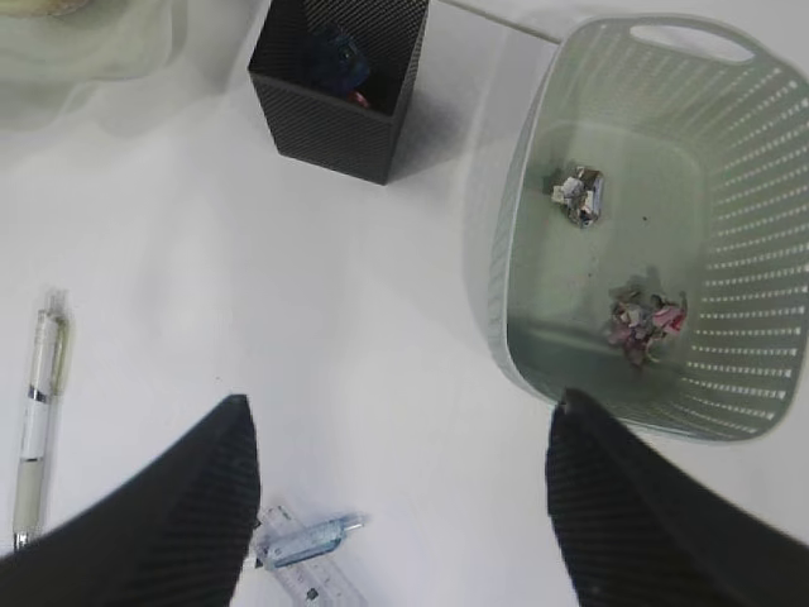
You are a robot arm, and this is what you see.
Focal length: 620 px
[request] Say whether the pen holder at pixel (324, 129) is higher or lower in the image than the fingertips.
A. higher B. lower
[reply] A
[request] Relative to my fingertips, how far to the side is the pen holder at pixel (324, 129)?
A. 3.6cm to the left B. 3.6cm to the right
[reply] A
